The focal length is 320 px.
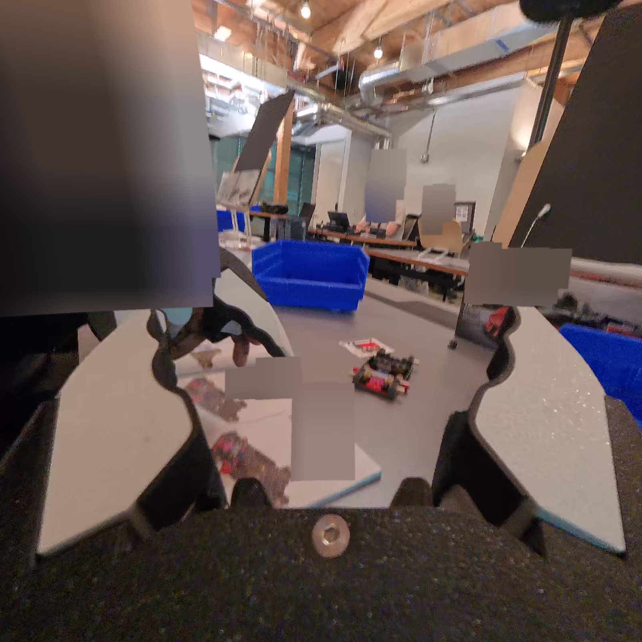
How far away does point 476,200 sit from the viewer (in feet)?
15.50

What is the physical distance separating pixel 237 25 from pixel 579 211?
5.26 meters

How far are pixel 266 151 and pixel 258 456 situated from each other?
1.18 meters

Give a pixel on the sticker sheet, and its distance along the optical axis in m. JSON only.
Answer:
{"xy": [363, 345], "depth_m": 0.478}

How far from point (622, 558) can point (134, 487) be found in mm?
83

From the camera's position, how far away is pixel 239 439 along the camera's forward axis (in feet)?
0.84

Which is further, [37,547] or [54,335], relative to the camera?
[54,335]

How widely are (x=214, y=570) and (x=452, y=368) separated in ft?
1.43

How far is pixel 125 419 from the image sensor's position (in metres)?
0.07

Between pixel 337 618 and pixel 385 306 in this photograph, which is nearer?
pixel 337 618

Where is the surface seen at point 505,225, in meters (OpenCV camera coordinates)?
(0.363, -0.189, 0.605)

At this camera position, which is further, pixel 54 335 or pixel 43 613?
pixel 54 335

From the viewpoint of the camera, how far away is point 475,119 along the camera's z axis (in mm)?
4610

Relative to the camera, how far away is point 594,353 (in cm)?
30.7

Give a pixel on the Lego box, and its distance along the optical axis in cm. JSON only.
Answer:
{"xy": [617, 307], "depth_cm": 39.1}

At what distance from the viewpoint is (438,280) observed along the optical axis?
2100mm

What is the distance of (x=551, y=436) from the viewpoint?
6.7 cm

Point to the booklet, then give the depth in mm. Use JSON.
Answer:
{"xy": [251, 419], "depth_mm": 280}

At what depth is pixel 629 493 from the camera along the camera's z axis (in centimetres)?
5.6

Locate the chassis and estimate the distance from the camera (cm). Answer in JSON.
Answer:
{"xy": [384, 374], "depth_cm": 36.2}

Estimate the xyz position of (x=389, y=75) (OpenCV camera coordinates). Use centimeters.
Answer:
(86.4, -306.2, 387.0)
